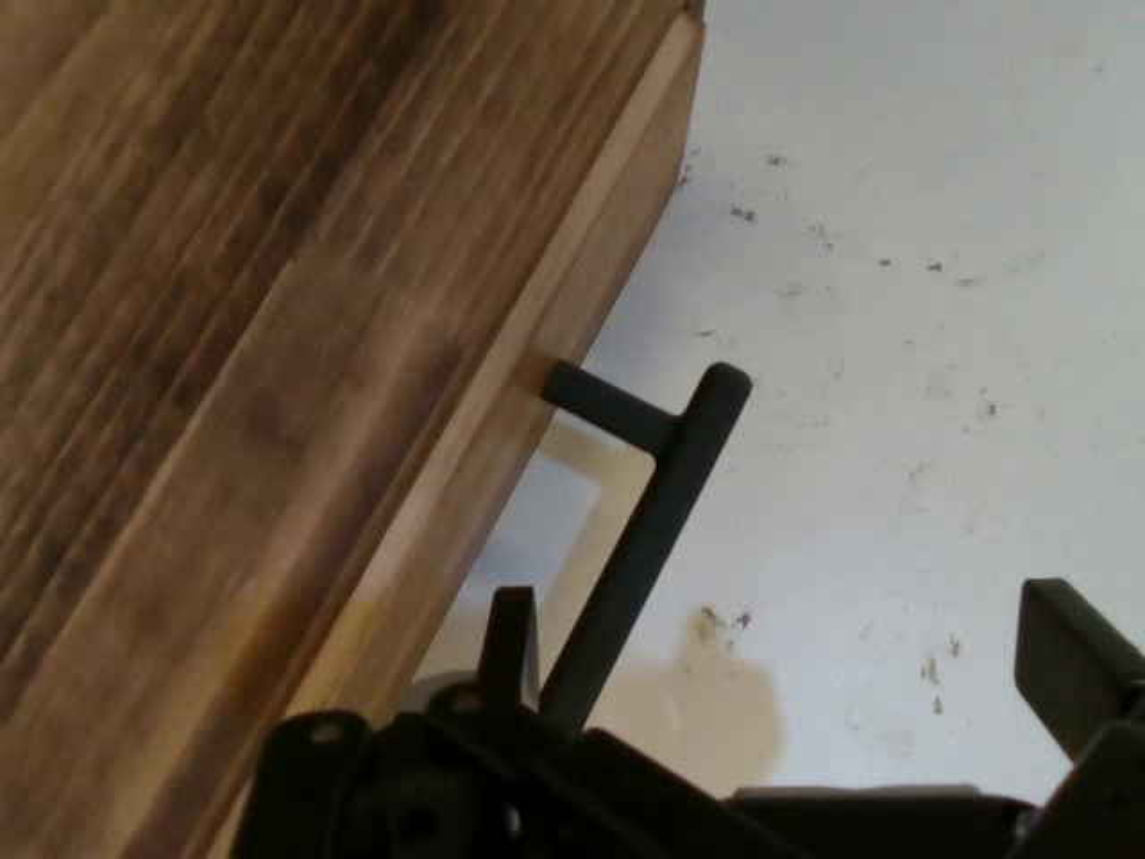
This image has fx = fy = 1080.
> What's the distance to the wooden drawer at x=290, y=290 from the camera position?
25.5 centimetres
